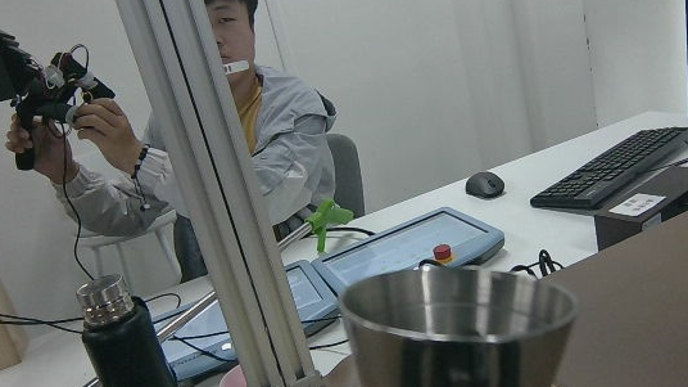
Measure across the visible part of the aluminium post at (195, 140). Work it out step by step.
Physical size ≈ 6.0 cm
Endpoints: (166, 150), (240, 127)
Size in pixels = √((240 − 166)² + (150 − 127)²) = 77 px
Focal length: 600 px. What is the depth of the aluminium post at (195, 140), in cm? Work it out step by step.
Distance from the camera = focal length × physical size ÷ size in pixels = 600 × 6.0 ÷ 77 = 46.8 cm
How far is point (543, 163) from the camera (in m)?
1.409
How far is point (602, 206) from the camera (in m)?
1.089
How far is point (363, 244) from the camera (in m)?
1.111
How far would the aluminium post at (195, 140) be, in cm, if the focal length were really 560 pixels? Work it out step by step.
Distance from the camera = focal length × physical size ÷ size in pixels = 560 × 6.0 ÷ 77 = 43.6 cm
